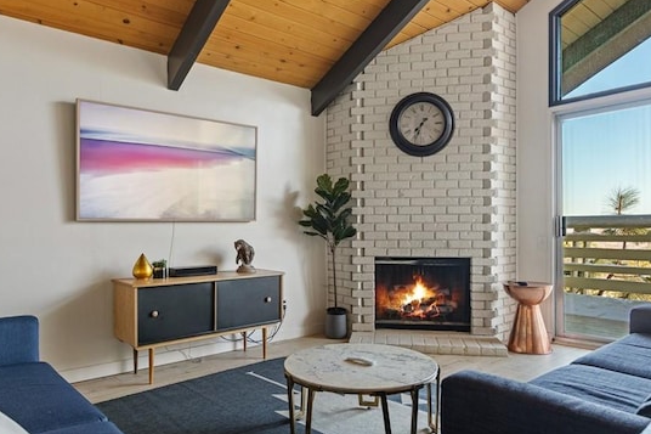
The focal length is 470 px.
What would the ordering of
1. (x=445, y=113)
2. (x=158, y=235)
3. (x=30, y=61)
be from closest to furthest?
(x=30, y=61) → (x=158, y=235) → (x=445, y=113)

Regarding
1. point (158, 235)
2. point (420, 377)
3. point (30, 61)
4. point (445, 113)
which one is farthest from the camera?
point (445, 113)

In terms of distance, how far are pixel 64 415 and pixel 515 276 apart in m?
4.00

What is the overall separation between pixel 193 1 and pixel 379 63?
191 centimetres

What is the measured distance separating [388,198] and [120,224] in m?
2.37

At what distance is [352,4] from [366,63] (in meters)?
0.58

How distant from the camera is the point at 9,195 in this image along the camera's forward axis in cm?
300

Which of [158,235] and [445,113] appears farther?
[445,113]

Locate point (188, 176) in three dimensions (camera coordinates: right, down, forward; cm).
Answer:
(-112, -33, 383)

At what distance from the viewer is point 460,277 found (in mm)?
4413

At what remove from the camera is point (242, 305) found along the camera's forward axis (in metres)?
3.70

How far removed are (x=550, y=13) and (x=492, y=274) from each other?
2.48 m

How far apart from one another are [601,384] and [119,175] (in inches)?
126

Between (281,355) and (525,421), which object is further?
(281,355)

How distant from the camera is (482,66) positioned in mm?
4319

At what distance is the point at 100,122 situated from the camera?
11.0 ft

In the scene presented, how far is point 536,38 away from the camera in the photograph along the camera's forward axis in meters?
4.52

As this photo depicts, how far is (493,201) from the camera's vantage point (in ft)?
14.2

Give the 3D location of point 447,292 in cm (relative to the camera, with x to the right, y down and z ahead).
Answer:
(114, 71, 446)

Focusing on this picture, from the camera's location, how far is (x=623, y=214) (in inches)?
163

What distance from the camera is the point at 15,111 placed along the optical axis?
302 centimetres

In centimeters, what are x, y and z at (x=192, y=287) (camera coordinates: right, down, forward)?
(-96, 51, 340)

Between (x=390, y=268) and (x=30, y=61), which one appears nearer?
(x=30, y=61)
